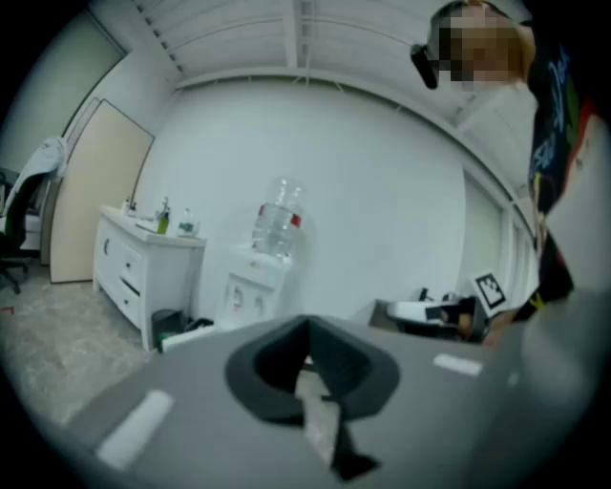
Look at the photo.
Based on this photo, what's the distance between pixel (x=342, y=306) and the dispenser seen at (x=250, y=287)?
[A] 99.1 centimeters [B] 147.6 centimeters [C] 44.7 centimeters [D] 66.5 centimeters
[D] 66.5 centimeters
How far apart, point to point, are pixel (x=200, y=140) and pixel (x=331, y=142)?
[A] 341.1 centimeters [B] 127.6 centimeters [C] 208.7 centimeters
[B] 127.6 centimeters
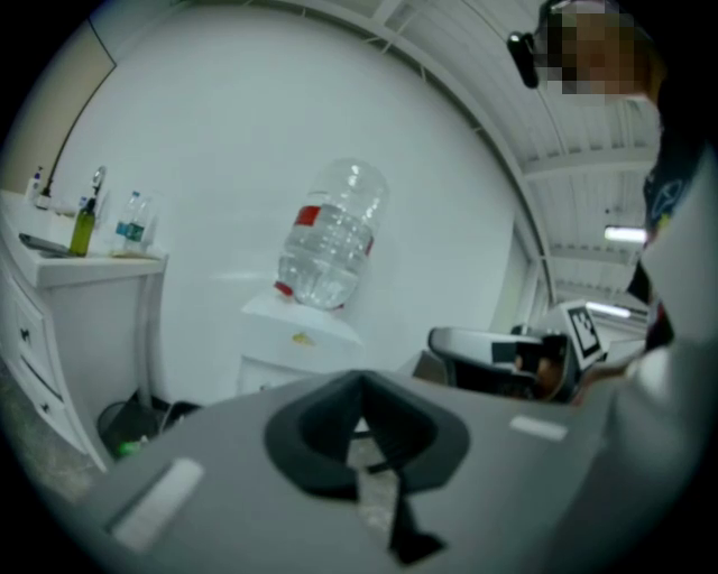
Based on this photo, what's the distance between the dispenser seen at (x=294, y=339) and pixel (x=424, y=172)?
[A] 108.2 centimeters [B] 218.5 centimeters
[A] 108.2 centimeters
How far apart, point to point, are pixel (x=236, y=312) and pixel (x=203, y=280)?
[A] 32.5 centimeters [B] 17.6 centimeters
[B] 17.6 centimeters
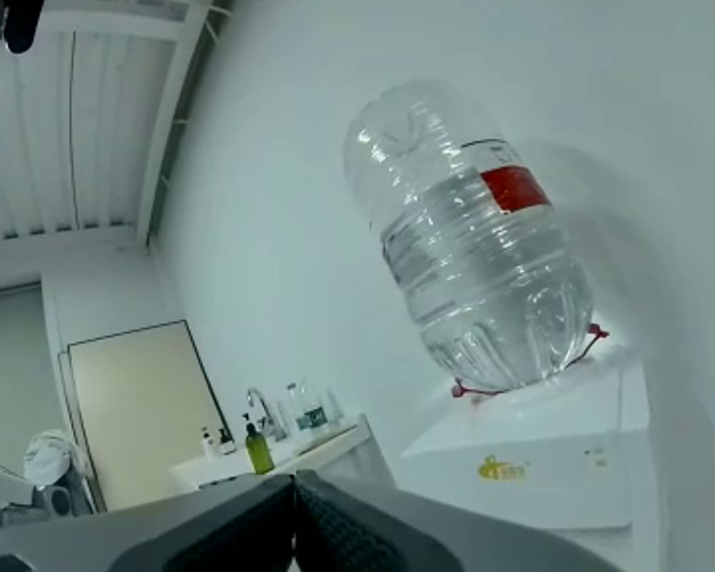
Based on this photo, what's the distance between pixel (x=374, y=110) and the dispenser seen at (x=535, y=461)?
[A] 25.3 centimeters [B] 48.0 centimeters [C] 91.1 centimeters
[B] 48.0 centimeters
How far apart, point to point, are pixel (x=175, y=368) and pixel (x=173, y=362)?
[A] 4.8 centimeters [B] 14.6 centimeters [C] 2.8 centimeters [D] 8.4 centimeters
[A] 4.8 centimeters
